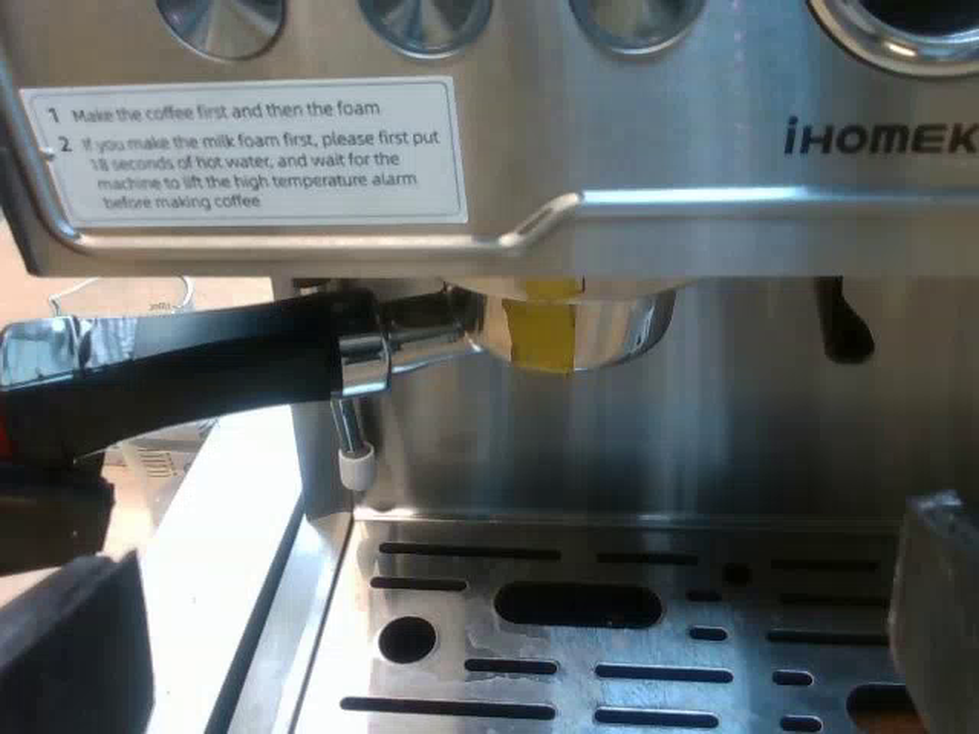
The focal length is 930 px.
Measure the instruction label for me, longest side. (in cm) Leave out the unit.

6.8

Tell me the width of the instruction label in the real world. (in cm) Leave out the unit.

2.5

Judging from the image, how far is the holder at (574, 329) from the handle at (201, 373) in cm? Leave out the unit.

8.4

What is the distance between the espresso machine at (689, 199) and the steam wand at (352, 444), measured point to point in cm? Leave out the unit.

20.2

